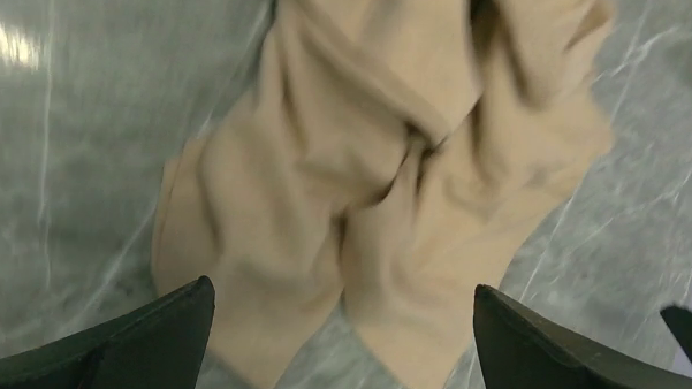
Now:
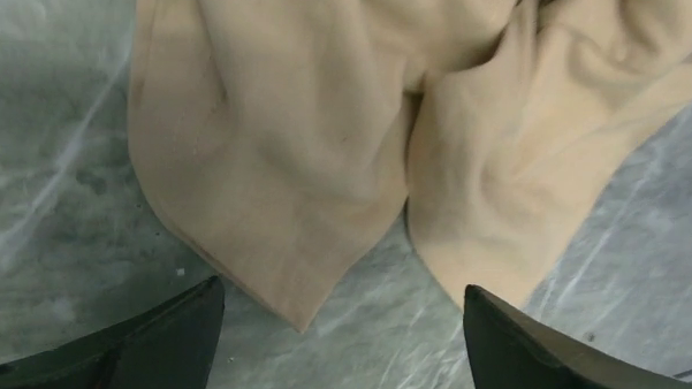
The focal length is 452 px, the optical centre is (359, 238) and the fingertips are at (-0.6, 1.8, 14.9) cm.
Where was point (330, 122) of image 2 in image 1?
[282, 243]
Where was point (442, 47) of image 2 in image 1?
[356, 192]
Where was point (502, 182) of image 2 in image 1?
[409, 276]
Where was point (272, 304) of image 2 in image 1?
[244, 374]
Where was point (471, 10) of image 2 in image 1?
[370, 171]
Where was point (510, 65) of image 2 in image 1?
[399, 200]
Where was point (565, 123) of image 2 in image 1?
[451, 232]
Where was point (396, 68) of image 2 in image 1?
[324, 209]
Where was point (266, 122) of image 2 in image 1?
[241, 246]
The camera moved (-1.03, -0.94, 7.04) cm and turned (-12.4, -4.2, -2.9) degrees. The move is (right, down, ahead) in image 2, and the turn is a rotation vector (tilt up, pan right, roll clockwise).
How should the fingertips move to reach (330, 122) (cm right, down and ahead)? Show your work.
Same point in image 1: (282, 243)
Lens distortion: small
Corrected for the turn = (282, 243) rotated by (12.4, 4.2, 2.9) degrees = (317, 141)
Parallax in y = 141 - 122 = 19 px
Pixels from centre = 141 - 238 = -97 px
Depth = (focal length * move down - pixels from centre * move ahead) / parallax = (452 * (-0.94) - (-97) * 7.04) / 19 = (-424.88 - (-682.88)) / 19 = 258 / 19 = 13.6 cm
Right of the camera = (x - centre x) * depth / focal length = (330 - 359) * 13.6 / 452 = -0.9 cm
Down from the camera = (y - centre y) * depth / focal length = (122 - 238) * 13.6 / 452 = -3.5 cm
Offset = (right, down, depth) - fingertips = (-0.9, -3.5, 13.6) - (-0.6, 1.8, 14.9) = (-0.3, -5.3, -1.3) cm
Between the fingers? no
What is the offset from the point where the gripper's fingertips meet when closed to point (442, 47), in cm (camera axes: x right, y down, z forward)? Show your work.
Same point in image 1: (356, 192)
Lens distortion: small
Corrected for the turn = (356, 192) rotated by (12.4, 4.2, 2.9) degrees = (395, 90)
Parallax in x = 395 - 442 = -47 px
Pixels from centre = 395 - 359 = 36 px
Depth = (focal length * move right - pixels from centre * move ahead) / parallax = (452 * (-1.03) - 36 * 7.04) / (-47) = (-465.56 - 253.44) / (-47) = -719 / (-47) = 15.3 cm
Right of the camera = (x - centre x) * depth / focal length = (442 - 359) * 15.3 / 452 = 2.8 cm
Down from the camera = (y - centre y) * depth / focal length = (47 - 238) * 15.3 / 452 = -6.5 cm
Offset = (right, down, depth) - fingertips = (2.8, -6.5, 15.3) - (-0.6, 1.8, 14.9) = (3.4, -8.3, 0.4) cm
Between the fingers? no
